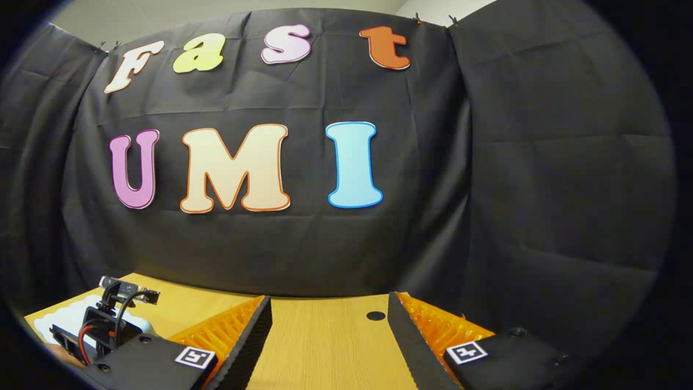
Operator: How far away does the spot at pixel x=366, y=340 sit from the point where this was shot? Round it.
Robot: The camera is 48 cm from the spot at pixel x=366, y=340.
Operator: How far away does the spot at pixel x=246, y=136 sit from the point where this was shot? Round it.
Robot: The camera is 64 cm from the spot at pixel x=246, y=136.
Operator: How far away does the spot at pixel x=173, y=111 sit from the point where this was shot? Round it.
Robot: The camera is 57 cm from the spot at pixel x=173, y=111.
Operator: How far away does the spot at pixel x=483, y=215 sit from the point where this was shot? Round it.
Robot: The camera is 76 cm from the spot at pixel x=483, y=215.
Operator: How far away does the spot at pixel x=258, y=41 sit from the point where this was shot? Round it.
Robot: The camera is 66 cm from the spot at pixel x=258, y=41.
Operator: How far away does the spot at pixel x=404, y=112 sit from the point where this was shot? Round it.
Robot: The camera is 76 cm from the spot at pixel x=404, y=112.
